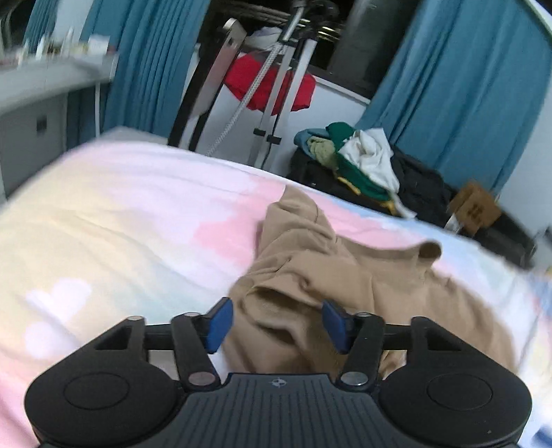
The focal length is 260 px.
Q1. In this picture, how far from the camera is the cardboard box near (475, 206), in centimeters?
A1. about 135.3 cm

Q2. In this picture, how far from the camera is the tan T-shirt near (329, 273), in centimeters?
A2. about 18.2 cm

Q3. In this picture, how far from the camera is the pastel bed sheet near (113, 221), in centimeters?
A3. about 20.8 cm

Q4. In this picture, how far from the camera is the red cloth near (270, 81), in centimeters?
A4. about 95.6 cm

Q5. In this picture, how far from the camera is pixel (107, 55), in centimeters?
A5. about 94.2 cm

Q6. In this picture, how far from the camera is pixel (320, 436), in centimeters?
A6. about 4.0 cm

